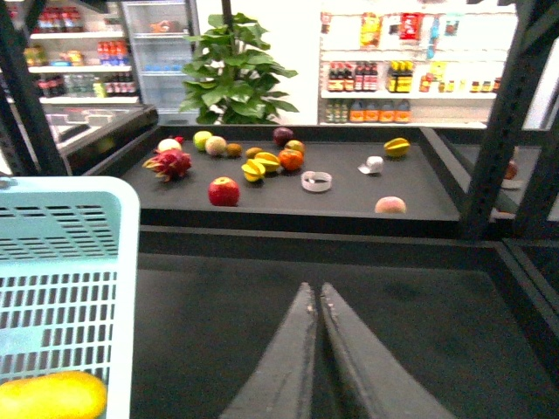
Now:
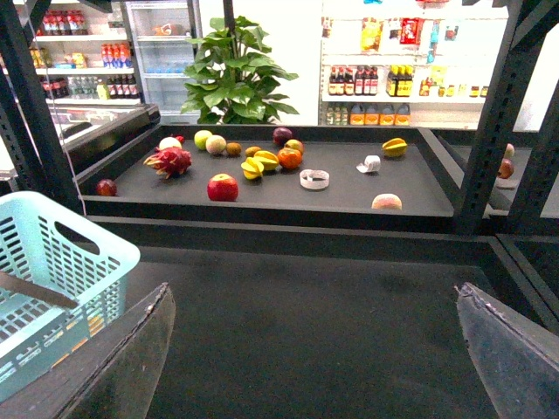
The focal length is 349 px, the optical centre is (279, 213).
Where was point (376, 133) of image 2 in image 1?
[377, 133]
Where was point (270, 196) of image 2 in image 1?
[272, 200]
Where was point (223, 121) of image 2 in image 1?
[222, 120]
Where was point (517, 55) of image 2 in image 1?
[527, 59]
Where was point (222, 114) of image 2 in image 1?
[221, 112]
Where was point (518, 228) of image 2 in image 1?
[525, 232]
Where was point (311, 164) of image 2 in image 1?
[312, 165]
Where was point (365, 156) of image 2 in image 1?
[367, 157]
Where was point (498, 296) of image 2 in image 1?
[507, 304]
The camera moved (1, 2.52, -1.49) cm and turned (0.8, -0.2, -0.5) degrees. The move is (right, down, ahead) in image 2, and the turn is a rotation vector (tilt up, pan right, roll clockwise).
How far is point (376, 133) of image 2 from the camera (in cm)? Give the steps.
Same point in image 1: (377, 133)
Lens distortion: small
Corrected for the turn = (377, 133) rotated by (-0.8, 0.2, 0.5) degrees = (379, 139)
Disparity in y = 139 - 133 = 6 px, too small to triangulate
Estimated depth ≈ 149.3 cm
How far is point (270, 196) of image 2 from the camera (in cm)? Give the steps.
Same point in image 1: (272, 200)
Lens distortion: small
Corrected for the turn = (272, 200) rotated by (-0.8, 0.2, 0.5) degrees = (273, 205)
Disparity in y = 205 - 196 = 9 px, too small to triangulate
Estimated depth ≈ 109.6 cm
